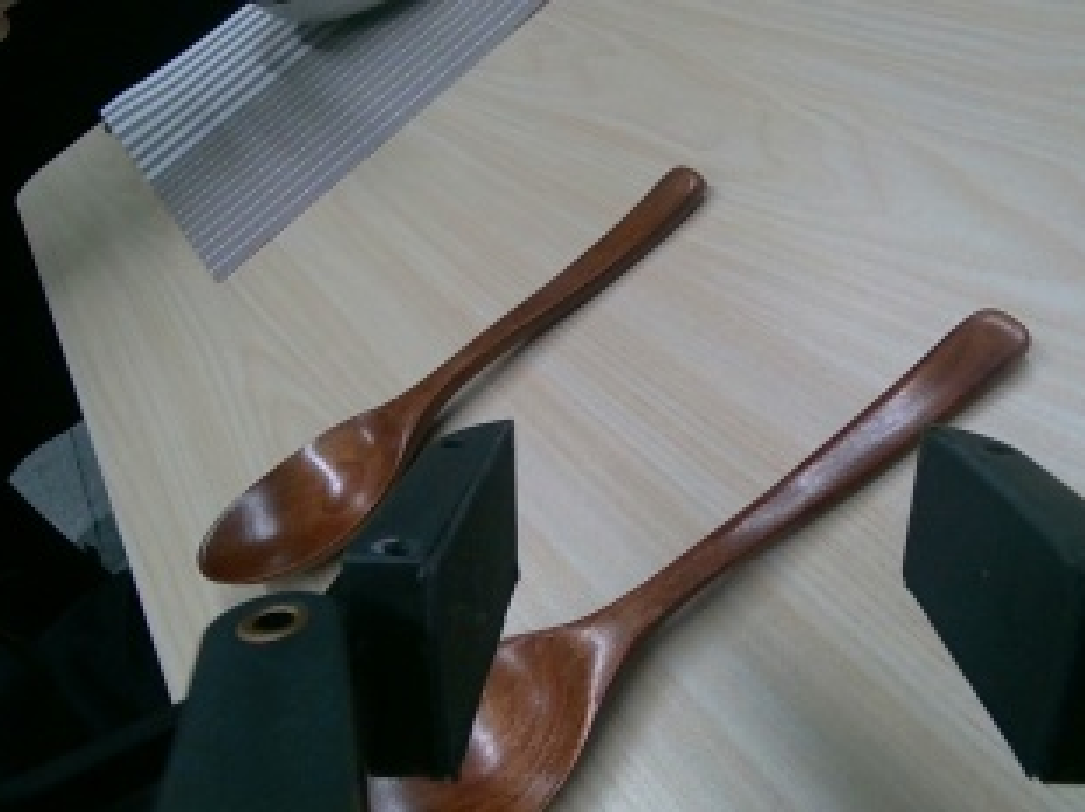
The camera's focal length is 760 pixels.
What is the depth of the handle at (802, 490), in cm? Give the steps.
Real span ≈ 10.9 cm
Edges: (621, 635), (1016, 322)
Span in the image = √((1016 − 621)² + (635 − 322)²) = 504 px
Depth = focal length × real span / span in the image = 760 × 10.9 / 504 = 16.4 cm
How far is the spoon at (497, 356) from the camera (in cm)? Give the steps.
Real span ≈ 17.9 cm
Edges: (219, 580), (705, 190)
Span in the image = √((705 − 219)² + (580 − 190)²) = 623 px
Depth = focal length × real span / span in the image = 760 × 17.9 / 623 = 21.8 cm
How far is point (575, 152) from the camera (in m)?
0.279
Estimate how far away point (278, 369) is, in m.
0.276
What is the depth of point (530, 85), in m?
0.320
